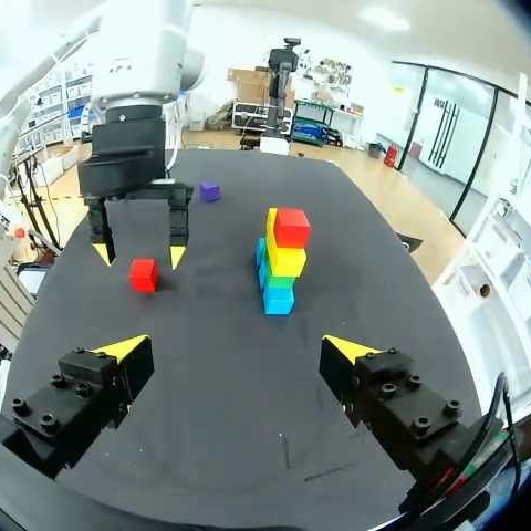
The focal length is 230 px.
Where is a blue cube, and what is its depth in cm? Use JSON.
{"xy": [278, 299], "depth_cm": 26.9}
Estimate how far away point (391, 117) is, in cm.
350.9
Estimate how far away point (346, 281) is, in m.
0.34
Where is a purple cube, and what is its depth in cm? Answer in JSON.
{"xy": [209, 188], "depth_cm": 44.1}
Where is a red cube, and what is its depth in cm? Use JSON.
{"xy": [143, 273], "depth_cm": 27.0}
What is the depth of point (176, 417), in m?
0.18
